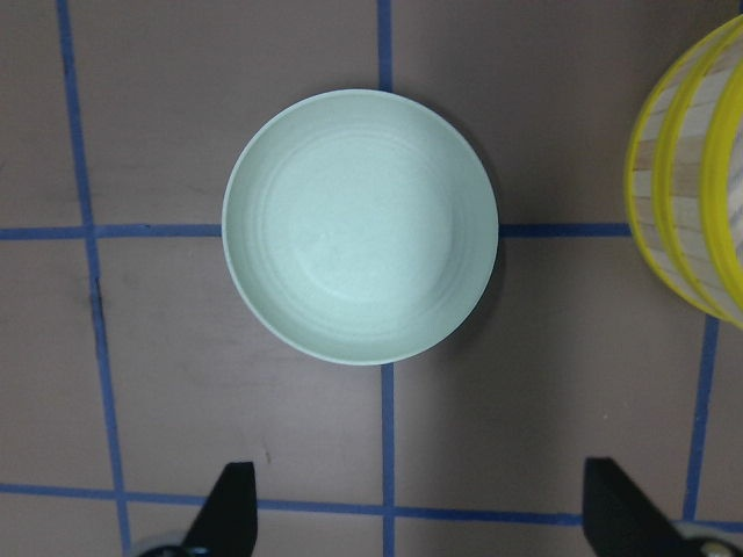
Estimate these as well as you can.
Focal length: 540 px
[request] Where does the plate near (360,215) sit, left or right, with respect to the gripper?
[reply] left
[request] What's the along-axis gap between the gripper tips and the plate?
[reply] 10.1 inches
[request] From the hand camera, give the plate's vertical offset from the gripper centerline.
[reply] up by 3.2 inches
